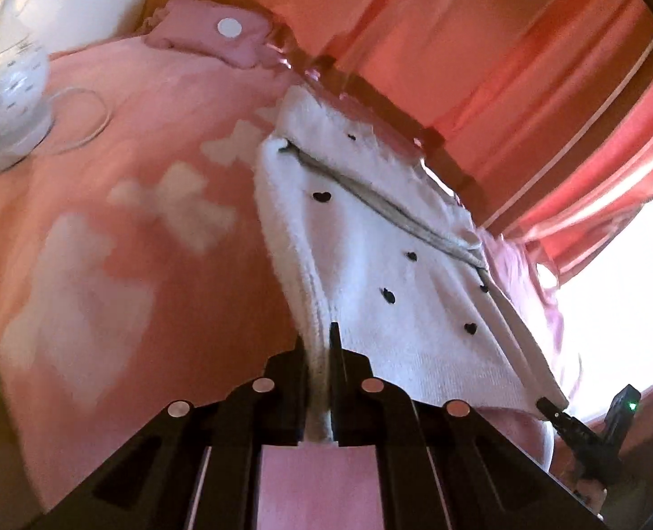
[request] how far away is point [386, 128] from the camera in this shot
A rough figure will do.
[reply] roughly 66 cm
[request] Okay, point [240, 106] versus point [103, 318]: which one's closer to the camera?
[reply] point [103, 318]
[request] What's the length of the vector from point [315, 300] to point [437, 104]? A rough figure will do.
[reply] roughly 69 cm
[request] Taking point [268, 325] as the closer one, how much farther is point [437, 104]? A rough figure will do.
[reply] roughly 37 cm
